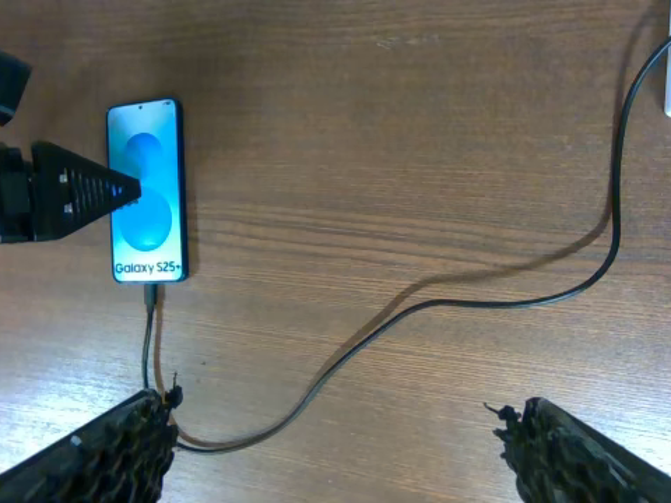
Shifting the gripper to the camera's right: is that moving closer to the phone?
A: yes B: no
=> B: no
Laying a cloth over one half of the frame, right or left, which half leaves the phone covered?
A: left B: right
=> A: left
